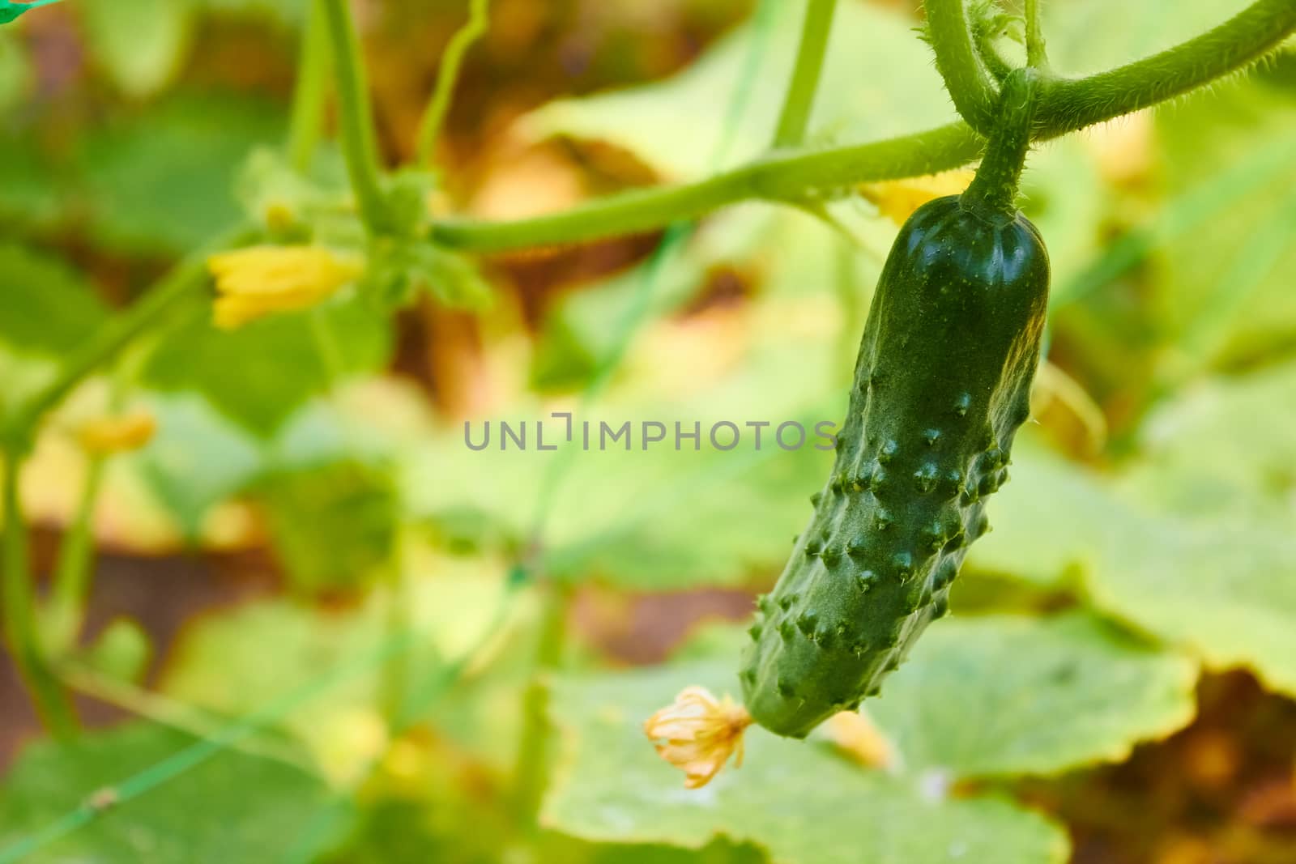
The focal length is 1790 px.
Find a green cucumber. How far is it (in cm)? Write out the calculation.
Position in the image: (911, 443)
Endpoints: (803, 734), (1030, 75)
Span in pixels = sqrt((1030 - 803)^2 + (734 - 75)^2) = 697 px
Physical span ≈ 13.1 cm
Distance = focal length * physical span / span in pixels = 1790 * 13.1 / 697 = 33.6 cm
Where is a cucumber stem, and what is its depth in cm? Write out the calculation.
Position in the image: (1006, 149)
Endpoints: (986, 215), (1028, 69)
Span in pixels = sqrt((1028 - 986)^2 + (215 - 69)^2) = 152 px
Physical span ≈ 2.7 cm
Distance = focal length * physical span / span in pixels = 1790 * 2.7 / 152 = 31.8 cm
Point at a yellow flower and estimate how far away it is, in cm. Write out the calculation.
Position in the image: (276, 280)
Endpoints: (217, 291), (363, 265)
Span in pixels = sqrt((363 - 217)^2 + (291 - 265)^2) = 148 px
Physical span ≈ 3.3 cm
Distance = focal length * physical span / span in pixels = 1790 * 3.3 / 148 = 39.9 cm
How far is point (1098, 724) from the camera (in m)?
0.48
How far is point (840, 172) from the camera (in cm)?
36.7
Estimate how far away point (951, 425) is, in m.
0.33
